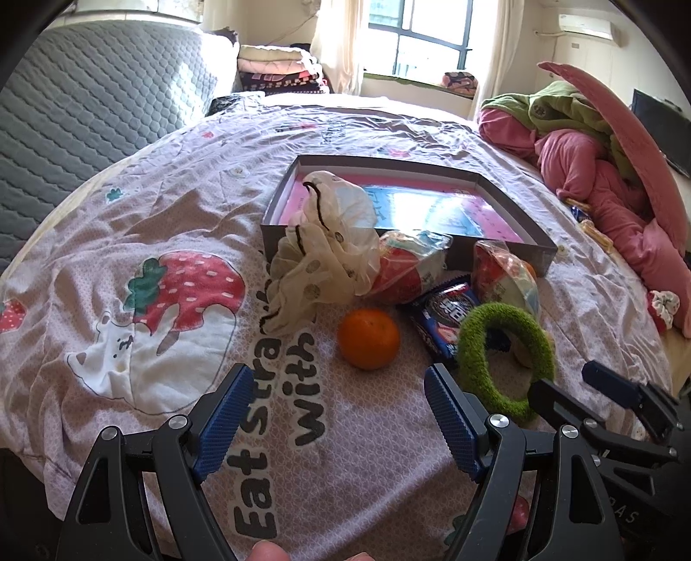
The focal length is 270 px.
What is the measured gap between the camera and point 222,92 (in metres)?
1.048

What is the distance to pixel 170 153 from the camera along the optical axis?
1.464 feet

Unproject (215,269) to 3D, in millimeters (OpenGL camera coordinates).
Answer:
(-101, 22, -196)

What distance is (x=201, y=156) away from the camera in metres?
0.421

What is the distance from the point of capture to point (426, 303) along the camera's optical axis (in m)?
0.181

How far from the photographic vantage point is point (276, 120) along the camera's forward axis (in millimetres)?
631

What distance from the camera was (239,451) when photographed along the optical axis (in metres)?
0.116

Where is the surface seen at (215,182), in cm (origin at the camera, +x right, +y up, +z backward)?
(-17.3, 15.6, -31.5)

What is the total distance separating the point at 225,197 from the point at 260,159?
0.139 m

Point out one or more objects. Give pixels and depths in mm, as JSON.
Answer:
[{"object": "shallow box", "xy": [461, 209], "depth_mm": 321}, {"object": "bed", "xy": [129, 215], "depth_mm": 265}]

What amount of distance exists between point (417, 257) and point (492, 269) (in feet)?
0.202

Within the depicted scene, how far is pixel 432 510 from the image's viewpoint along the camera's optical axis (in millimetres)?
98

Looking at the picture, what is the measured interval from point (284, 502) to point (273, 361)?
85 millimetres

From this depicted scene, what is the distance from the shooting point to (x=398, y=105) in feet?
3.785

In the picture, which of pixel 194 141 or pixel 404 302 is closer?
pixel 404 302

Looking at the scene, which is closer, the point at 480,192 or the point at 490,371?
the point at 490,371

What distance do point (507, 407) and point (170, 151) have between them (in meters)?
0.712

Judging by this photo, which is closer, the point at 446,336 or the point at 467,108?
the point at 446,336
